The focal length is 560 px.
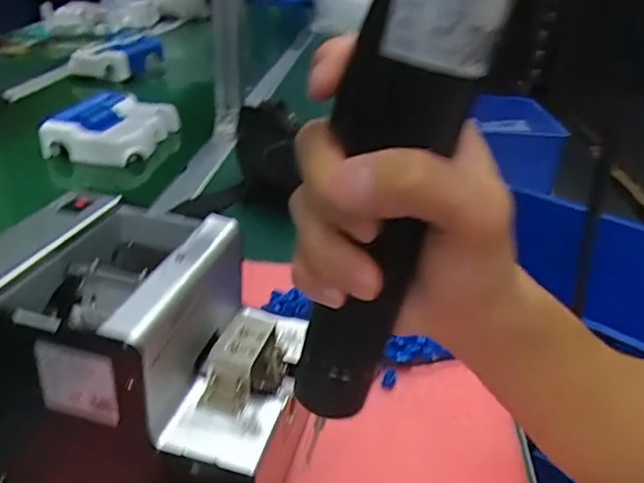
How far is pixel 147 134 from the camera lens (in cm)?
79.7

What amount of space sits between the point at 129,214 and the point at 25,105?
3.127 ft

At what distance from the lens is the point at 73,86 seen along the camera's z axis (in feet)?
3.690

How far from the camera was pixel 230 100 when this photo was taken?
894 millimetres

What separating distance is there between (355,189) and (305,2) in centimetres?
226.5

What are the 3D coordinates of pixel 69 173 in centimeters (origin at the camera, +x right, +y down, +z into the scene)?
(-36.2, -9.8, 80.0)

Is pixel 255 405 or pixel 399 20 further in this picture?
pixel 255 405

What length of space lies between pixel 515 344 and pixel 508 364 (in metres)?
0.015

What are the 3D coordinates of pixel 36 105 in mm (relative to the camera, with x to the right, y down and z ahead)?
(-586, -278, 1141)

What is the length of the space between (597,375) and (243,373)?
178 millimetres

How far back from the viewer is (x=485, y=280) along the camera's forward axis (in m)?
0.195

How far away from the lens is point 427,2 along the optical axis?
0.156 meters

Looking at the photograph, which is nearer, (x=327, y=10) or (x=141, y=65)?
(x=141, y=65)

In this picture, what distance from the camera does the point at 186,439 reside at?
27.7 centimetres

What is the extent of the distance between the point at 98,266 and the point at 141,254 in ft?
0.172

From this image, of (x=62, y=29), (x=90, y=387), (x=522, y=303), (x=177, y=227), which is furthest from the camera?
(x=62, y=29)

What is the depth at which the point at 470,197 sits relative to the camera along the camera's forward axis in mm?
174

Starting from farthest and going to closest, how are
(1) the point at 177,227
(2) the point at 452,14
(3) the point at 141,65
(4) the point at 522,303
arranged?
(3) the point at 141,65 → (1) the point at 177,227 → (4) the point at 522,303 → (2) the point at 452,14

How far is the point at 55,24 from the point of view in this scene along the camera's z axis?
4.462ft

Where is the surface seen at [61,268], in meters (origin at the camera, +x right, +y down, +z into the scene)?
(-0.146, 0.015, 0.312)

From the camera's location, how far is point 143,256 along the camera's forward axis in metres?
0.365

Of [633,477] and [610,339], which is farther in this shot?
[610,339]

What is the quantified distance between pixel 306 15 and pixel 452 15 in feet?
7.775
